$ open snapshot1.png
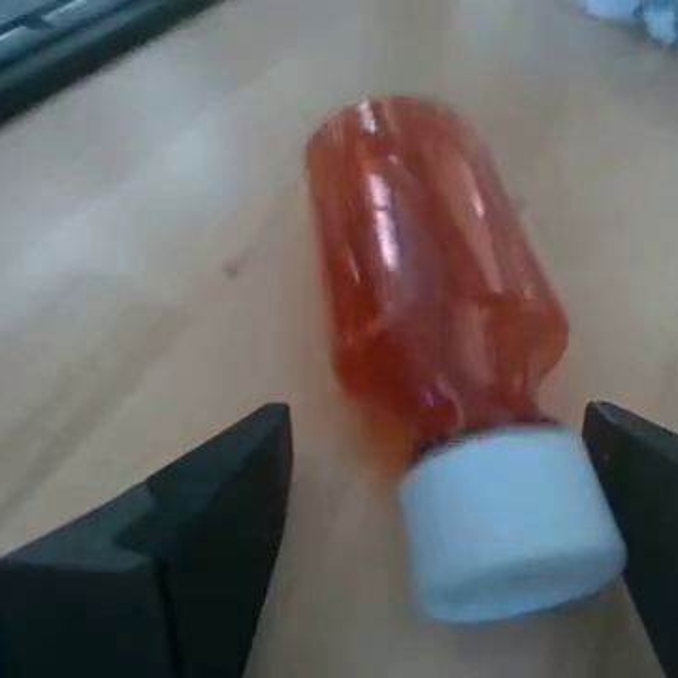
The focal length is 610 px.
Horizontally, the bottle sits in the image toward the right.
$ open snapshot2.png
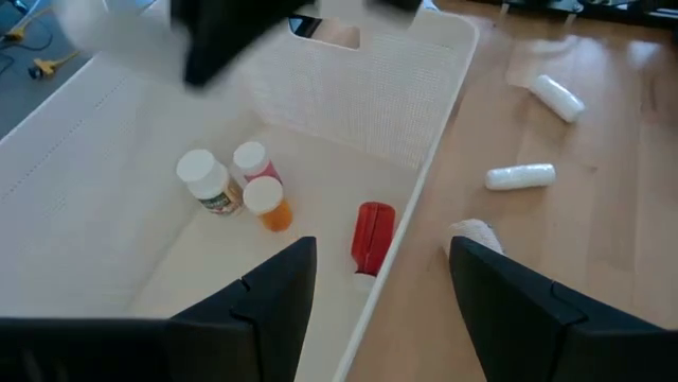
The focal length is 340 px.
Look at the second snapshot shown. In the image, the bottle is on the left.
